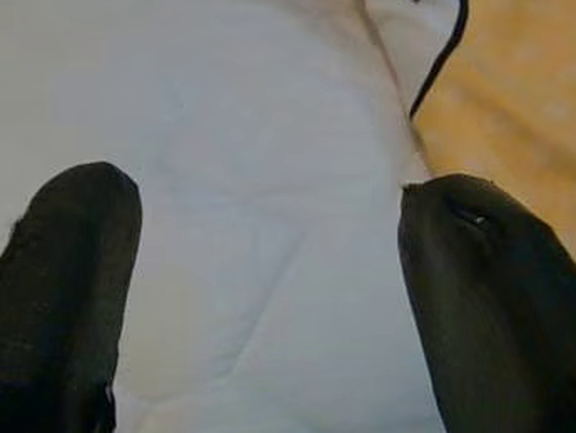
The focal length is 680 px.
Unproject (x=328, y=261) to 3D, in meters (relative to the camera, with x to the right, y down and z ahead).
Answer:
(0.018, 0.021, 0.330)

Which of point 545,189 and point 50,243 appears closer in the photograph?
point 50,243

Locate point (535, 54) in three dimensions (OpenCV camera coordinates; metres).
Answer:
(0.122, -0.081, 0.346)

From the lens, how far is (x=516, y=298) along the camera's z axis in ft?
0.241

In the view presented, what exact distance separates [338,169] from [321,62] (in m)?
0.096

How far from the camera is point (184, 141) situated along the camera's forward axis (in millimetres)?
380

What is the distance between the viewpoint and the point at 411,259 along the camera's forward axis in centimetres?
10.4

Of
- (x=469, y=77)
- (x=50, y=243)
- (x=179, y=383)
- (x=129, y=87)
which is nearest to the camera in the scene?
(x=50, y=243)

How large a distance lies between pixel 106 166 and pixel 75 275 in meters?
0.034

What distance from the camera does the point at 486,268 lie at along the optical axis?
0.078m

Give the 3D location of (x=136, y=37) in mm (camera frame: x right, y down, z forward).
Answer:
(-104, -122, 451)

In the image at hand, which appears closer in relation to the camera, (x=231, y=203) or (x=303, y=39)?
(x=231, y=203)

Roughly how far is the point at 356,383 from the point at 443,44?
0.600 feet

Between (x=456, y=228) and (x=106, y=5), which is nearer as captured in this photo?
(x=456, y=228)

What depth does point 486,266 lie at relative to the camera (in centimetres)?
7.8

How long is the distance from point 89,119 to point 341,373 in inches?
8.10

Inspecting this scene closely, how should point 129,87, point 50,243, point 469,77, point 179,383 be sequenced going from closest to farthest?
point 50,243, point 179,383, point 469,77, point 129,87

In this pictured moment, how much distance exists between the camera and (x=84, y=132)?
384mm

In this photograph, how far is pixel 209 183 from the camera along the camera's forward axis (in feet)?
1.178

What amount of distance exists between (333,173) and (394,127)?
0.051 m

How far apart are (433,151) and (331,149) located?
0.058 meters

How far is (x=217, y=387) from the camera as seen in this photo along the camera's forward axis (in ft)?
0.967

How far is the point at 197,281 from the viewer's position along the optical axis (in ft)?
1.044
